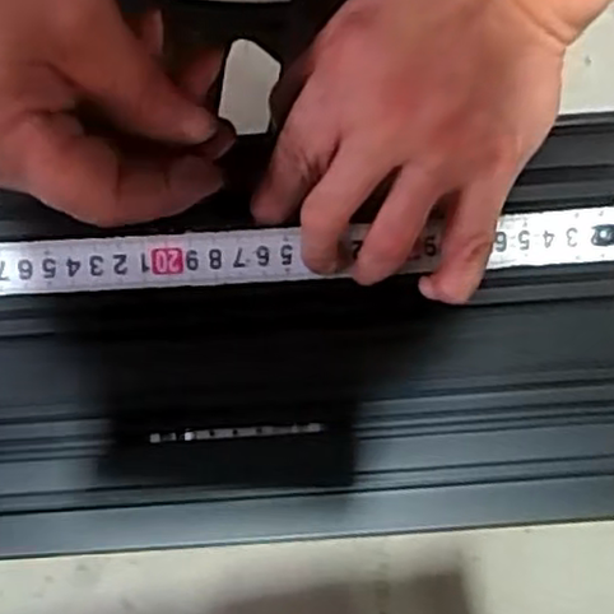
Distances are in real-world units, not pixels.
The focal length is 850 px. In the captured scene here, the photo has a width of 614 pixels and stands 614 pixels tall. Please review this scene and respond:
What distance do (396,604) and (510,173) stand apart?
924mm

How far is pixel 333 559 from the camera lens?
117.1cm

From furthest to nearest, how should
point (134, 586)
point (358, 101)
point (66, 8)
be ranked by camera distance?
point (134, 586) → point (358, 101) → point (66, 8)

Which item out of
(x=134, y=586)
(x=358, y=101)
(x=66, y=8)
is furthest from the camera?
(x=134, y=586)

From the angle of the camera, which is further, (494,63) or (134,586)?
(134,586)

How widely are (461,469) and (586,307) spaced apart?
0.098m

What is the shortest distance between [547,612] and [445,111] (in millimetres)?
1004

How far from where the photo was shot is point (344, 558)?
117.1 centimetres

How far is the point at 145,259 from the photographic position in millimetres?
361

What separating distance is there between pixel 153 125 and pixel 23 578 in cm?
102.5

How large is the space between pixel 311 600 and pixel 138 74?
984 mm

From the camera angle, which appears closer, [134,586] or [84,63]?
[84,63]

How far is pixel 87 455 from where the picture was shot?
1.096 feet

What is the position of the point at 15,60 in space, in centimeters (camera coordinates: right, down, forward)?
(-9.3, -7.8, 28.1)

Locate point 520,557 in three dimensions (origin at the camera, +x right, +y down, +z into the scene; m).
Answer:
(0.301, 0.354, 1.172)

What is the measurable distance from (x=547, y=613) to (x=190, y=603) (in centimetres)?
50.0

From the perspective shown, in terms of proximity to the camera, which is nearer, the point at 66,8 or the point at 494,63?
the point at 66,8

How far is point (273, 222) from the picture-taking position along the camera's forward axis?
36.0 centimetres

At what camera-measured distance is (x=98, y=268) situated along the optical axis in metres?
0.360

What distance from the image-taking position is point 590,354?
370mm

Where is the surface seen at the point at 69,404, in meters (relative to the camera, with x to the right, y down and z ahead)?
(-0.097, 0.040, 0.343)

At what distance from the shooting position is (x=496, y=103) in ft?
1.092

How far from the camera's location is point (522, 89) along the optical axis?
0.340 meters
